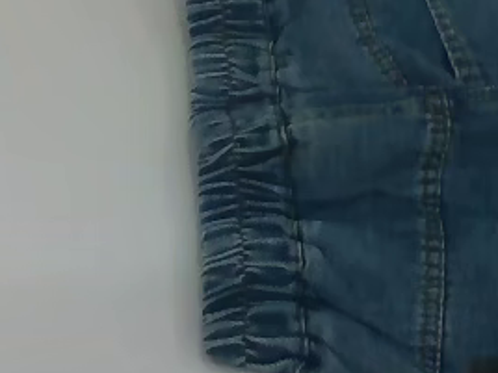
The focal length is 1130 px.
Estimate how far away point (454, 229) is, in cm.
50.5
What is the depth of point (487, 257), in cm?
50.0
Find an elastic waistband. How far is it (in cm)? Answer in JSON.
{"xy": [253, 323], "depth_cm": 46.4}
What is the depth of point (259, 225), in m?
0.491
